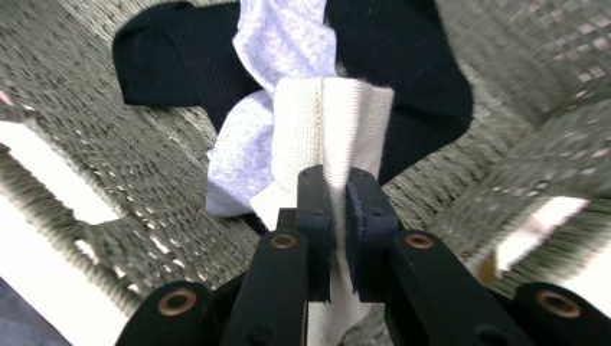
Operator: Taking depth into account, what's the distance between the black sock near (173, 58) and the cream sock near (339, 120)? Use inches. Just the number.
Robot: 6.7
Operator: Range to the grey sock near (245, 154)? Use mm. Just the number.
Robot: 205
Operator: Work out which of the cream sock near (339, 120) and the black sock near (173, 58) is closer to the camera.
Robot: cream sock
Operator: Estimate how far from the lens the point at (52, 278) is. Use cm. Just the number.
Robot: 27.1
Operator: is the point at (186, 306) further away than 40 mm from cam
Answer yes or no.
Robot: yes
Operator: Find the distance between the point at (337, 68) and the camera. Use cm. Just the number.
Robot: 22.1
